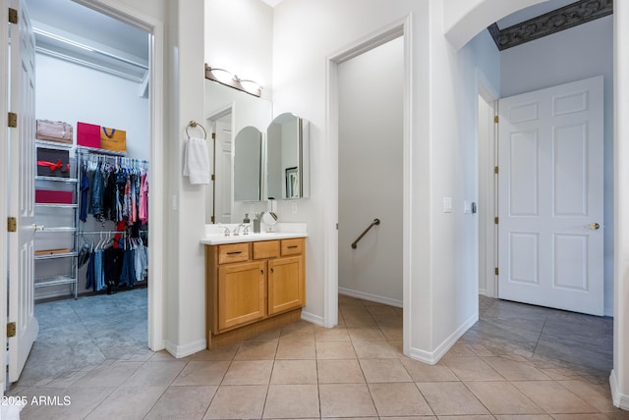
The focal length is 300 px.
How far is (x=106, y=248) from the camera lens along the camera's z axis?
3.87 m

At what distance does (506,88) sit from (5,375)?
16.5ft

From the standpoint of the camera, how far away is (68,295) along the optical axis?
12.0ft

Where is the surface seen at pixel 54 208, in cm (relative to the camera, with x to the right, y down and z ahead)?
(-314, -2, 364)

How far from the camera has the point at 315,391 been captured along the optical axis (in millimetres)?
1694

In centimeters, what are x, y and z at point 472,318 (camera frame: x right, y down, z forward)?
(145, 100, 277)

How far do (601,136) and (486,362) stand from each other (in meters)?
2.54

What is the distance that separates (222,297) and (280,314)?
27.1 inches

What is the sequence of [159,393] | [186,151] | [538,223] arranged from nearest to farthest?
[159,393] < [186,151] < [538,223]

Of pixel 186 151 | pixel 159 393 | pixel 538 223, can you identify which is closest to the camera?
pixel 159 393

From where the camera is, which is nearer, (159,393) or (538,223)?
(159,393)

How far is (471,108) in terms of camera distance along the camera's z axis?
2680 millimetres

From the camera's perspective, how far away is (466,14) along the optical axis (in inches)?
76.9

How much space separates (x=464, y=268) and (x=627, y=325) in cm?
108

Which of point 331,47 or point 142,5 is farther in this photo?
point 331,47

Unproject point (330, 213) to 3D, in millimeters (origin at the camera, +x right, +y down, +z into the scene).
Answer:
(144, 31, 2684)

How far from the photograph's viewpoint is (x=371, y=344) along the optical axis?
232cm

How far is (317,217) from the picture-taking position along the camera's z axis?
2756 millimetres

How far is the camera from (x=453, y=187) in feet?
7.69

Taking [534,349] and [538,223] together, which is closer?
[534,349]

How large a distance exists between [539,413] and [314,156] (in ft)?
7.46

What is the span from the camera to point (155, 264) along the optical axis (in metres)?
2.21

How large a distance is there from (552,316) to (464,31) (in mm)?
2785
